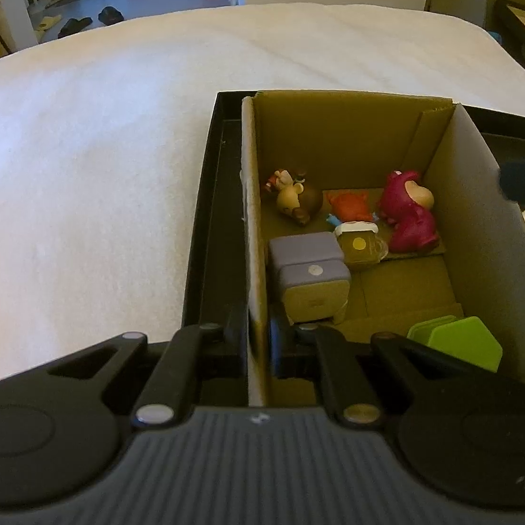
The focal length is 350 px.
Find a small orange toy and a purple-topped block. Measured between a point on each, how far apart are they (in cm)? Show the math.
Small orange toy: pixel (351, 205), depth ≈ 23.8 cm
Purple-topped block: pixel (313, 278), depth ≈ 18.7 cm
Gap across the image ≈ 5.5 cm
Depth gap = 23.8 − 18.7 = 5.1 cm
Straight-line distance = √(gap across the image² + depth gap²) = √(5.5² + 5.1²) = 7.5 cm
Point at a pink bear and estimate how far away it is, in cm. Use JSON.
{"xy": [408, 214], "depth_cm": 23.1}
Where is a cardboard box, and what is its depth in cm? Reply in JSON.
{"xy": [251, 214], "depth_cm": 15.6}
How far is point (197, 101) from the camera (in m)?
0.375
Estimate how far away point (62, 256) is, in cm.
25.9
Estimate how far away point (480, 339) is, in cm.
14.8
